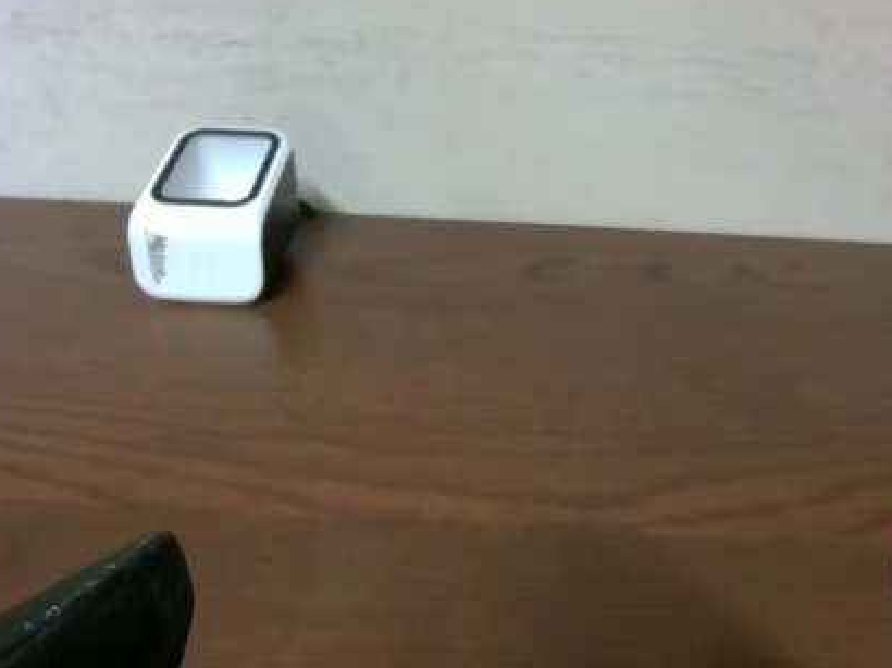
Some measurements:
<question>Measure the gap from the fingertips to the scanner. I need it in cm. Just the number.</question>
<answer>41.7</answer>
